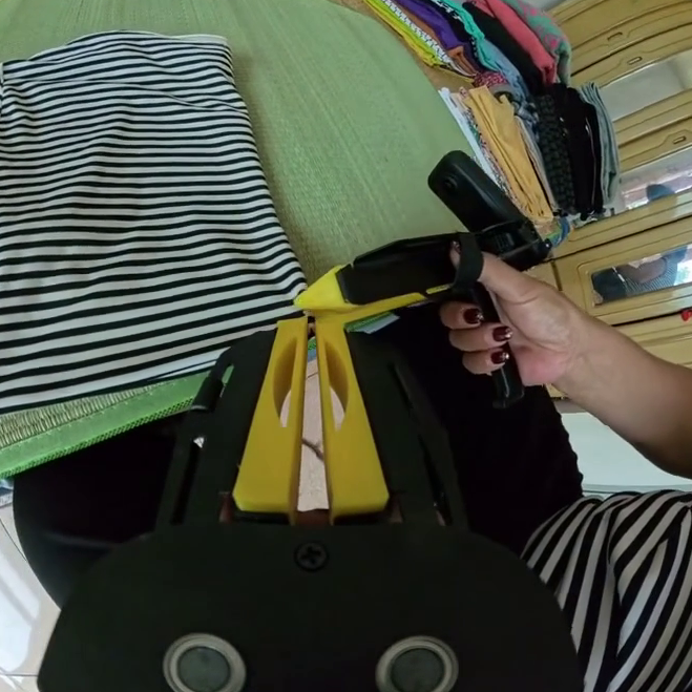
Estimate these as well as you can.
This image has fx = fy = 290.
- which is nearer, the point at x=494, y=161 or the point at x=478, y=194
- the point at x=478, y=194
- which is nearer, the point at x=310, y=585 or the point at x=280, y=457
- the point at x=310, y=585
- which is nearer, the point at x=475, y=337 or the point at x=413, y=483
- the point at x=413, y=483
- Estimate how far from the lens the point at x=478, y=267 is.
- about 160 mm
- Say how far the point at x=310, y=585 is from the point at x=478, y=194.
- about 235 mm
